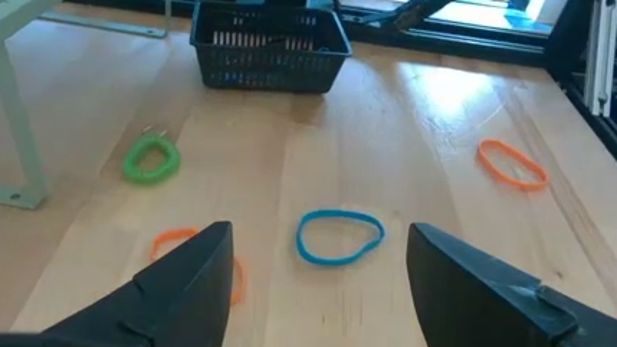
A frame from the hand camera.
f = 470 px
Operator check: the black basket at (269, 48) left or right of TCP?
Left

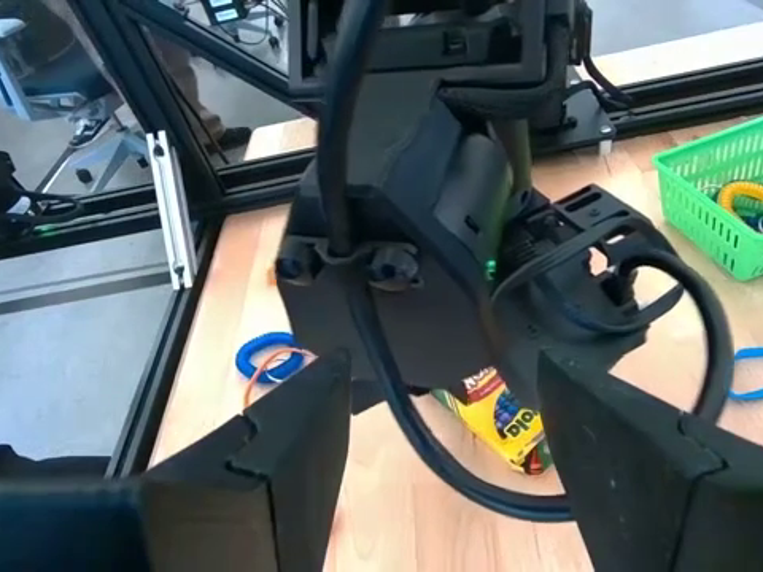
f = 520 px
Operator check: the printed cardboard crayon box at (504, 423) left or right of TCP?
Right

